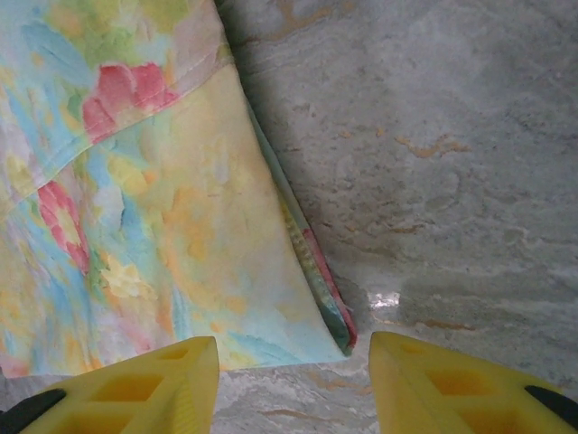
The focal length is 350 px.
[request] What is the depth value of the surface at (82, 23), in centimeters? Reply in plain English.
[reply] Roughly 11.6 centimeters from the viewpoint.
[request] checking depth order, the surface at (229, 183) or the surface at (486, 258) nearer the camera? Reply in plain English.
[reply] The surface at (486, 258), I think.
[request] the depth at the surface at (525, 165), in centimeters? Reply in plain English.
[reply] Around 7.3 centimeters.
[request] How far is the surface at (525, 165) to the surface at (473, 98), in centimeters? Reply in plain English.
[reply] Straight line: 1.8 centimeters.
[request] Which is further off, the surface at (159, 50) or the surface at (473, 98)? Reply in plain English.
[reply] The farther one is the surface at (159, 50).
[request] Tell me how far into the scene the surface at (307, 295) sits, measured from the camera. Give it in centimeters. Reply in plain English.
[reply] The camera is 10.2 centimeters from the surface at (307, 295).
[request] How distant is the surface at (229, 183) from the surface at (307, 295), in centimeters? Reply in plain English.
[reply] Around 4.1 centimeters.
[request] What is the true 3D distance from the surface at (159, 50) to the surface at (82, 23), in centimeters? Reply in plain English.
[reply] My estimate is 3.4 centimeters.
